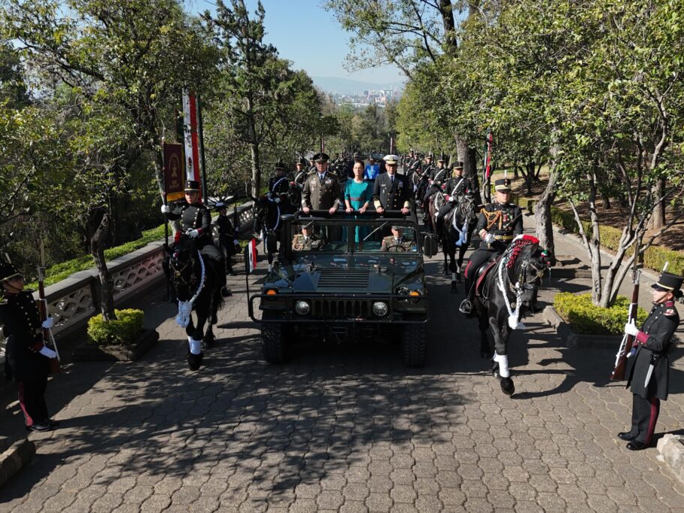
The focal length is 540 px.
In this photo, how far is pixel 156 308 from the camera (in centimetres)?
1177

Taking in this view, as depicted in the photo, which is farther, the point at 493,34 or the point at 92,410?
the point at 493,34

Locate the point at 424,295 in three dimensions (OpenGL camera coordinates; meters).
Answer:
(1.15, -0.54, -7.52)

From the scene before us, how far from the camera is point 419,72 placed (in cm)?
2193

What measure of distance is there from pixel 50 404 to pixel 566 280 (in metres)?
11.8

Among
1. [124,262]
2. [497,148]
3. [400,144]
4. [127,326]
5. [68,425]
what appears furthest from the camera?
[400,144]

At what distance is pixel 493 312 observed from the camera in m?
7.53

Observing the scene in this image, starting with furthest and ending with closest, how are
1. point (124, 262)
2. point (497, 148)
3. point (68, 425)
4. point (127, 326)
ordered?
point (497, 148), point (124, 262), point (127, 326), point (68, 425)

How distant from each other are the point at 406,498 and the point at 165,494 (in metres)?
2.33

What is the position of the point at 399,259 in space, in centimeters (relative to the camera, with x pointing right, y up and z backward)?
(96, -4, -900)

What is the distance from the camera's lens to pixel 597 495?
5158mm

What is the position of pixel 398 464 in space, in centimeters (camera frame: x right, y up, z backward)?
(60, -221, -568)

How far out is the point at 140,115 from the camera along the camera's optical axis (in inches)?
377

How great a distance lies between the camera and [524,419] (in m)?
6.68

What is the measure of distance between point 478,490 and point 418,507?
677 mm

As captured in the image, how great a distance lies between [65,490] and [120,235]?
31611mm

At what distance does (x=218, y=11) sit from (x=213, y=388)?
16.4m

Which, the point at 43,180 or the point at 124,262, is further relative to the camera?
the point at 124,262

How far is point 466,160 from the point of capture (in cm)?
2206

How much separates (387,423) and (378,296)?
175 centimetres

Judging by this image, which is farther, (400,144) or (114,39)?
(400,144)

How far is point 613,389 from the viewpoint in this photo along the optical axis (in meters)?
7.47

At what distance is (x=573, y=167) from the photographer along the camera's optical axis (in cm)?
888
